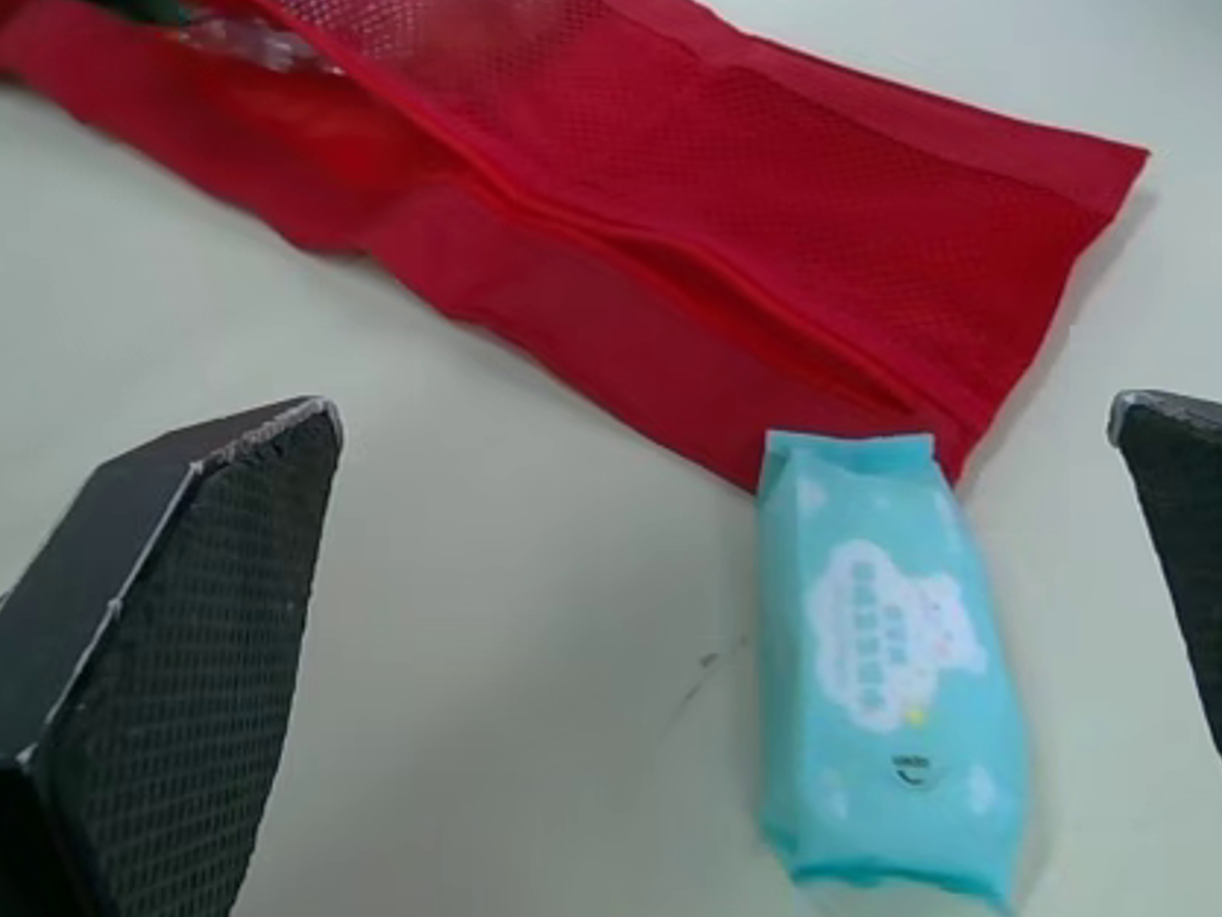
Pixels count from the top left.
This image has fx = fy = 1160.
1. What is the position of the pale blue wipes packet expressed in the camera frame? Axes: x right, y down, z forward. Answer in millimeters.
(50, 68, 199)
